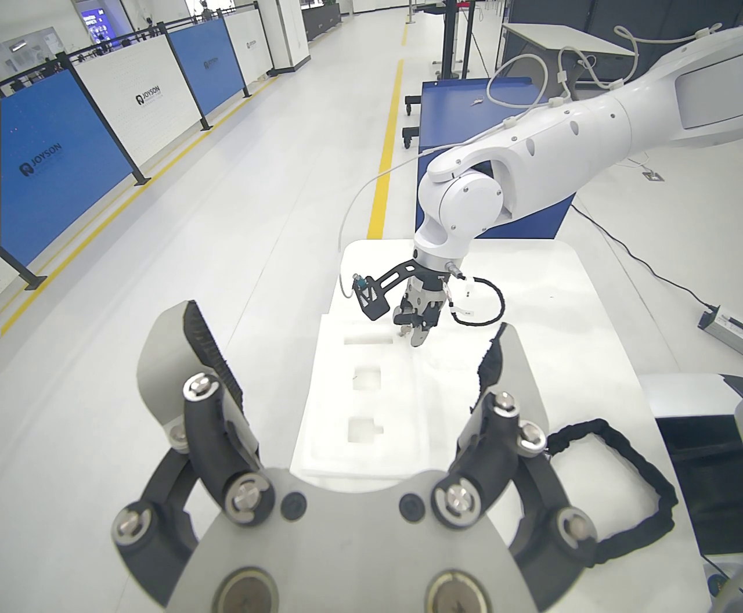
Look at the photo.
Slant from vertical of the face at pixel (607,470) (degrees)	90 deg
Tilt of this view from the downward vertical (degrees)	41 deg
